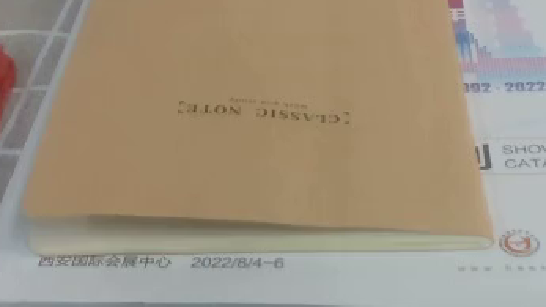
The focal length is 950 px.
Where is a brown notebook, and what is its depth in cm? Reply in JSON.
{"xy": [263, 92], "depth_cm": 33.2}
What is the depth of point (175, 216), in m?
0.284
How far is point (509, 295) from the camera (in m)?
0.276
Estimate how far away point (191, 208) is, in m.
0.287
